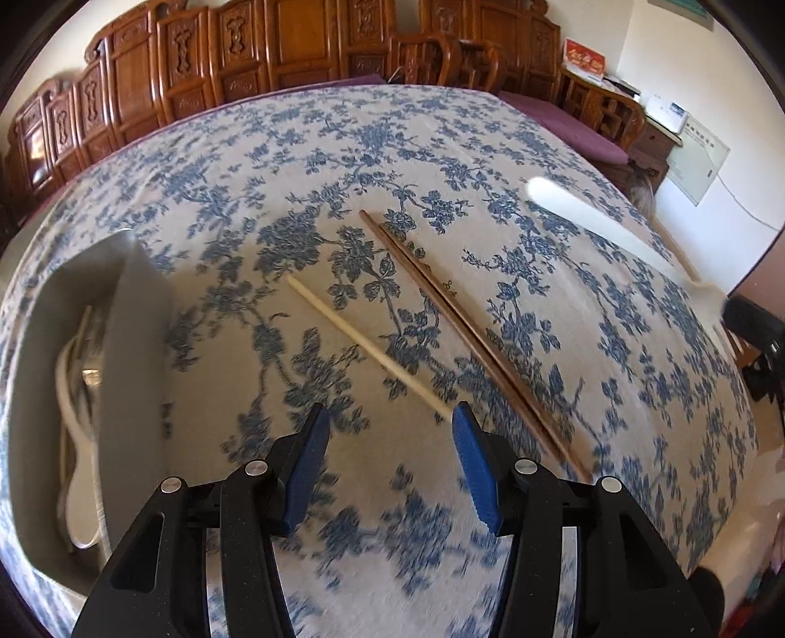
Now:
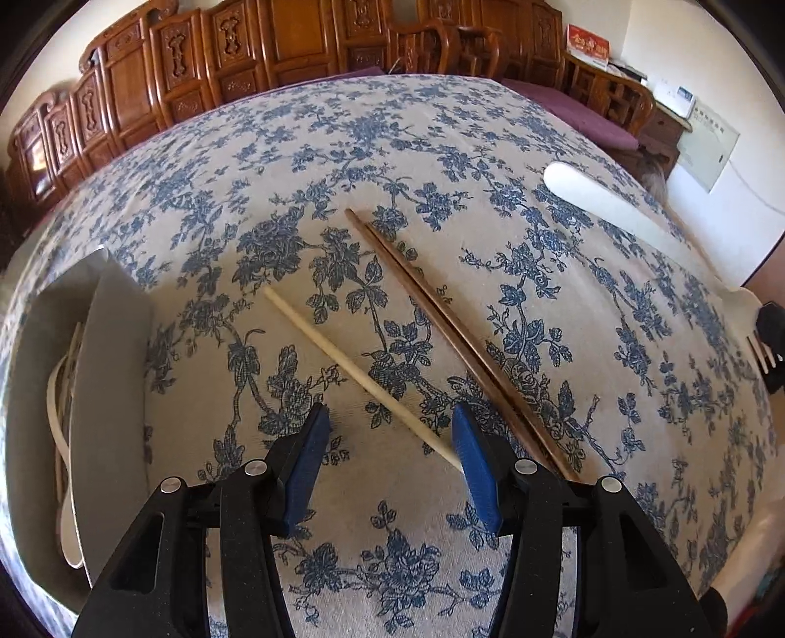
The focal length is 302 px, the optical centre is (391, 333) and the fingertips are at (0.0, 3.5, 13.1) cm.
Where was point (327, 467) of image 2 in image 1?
[349, 435]
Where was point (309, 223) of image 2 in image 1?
[325, 221]
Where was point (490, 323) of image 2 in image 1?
[489, 314]
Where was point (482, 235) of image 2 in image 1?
[481, 239]
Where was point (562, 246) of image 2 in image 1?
[552, 251]
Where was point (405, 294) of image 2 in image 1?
[416, 287]
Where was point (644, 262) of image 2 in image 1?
[626, 268]
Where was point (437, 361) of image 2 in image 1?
[445, 344]
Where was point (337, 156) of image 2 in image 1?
[348, 161]
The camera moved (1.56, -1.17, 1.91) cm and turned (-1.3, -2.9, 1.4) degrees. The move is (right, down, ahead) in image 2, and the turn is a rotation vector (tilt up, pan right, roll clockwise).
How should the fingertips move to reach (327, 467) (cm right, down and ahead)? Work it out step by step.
Same point in image 1: (349, 435)
Lens distortion: too large to triangulate
Estimated depth ~ 11.6 cm
Right of the camera ~ -2.7 cm
Down from the camera ~ 5.6 cm
Offset = (right, down, depth) - fingertips = (-2.7, 5.6, 11.6) - (0.0, 3.5, 13.1) = (-2.7, 2.1, -1.5) cm
If I closed now, would that point be between the fingertips? maybe
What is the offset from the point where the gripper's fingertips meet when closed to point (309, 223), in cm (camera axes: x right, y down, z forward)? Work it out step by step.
Same point in image 1: (325, 221)
Lens distortion: small
Without the rotation = (325, 221) rotated by (1.3, 2.9, -1.4) degrees = (338, 216)
Disparity in x = 338 - 309 = 29 px
Pixels from centre = 338 - 391 = -53 px
Depth = (focal length * move right - pixels from centre * move ahead) / disparity = (302 * 1.56 - (-53) * 1.91) / 29 = (471.12 - (-101.23)) / 29 = 572.35 / 29 = 19.7 cm
Right of the camera ~ -5.8 cm
Down from the camera ~ -7.8 cm
Offset = (right, down, depth) - fingertips = (-5.8, -7.8, 19.7) - (0.0, 3.5, 13.1) = (-5.8, -11.3, 6.6) cm
If I closed now, would that point be between the fingertips? no
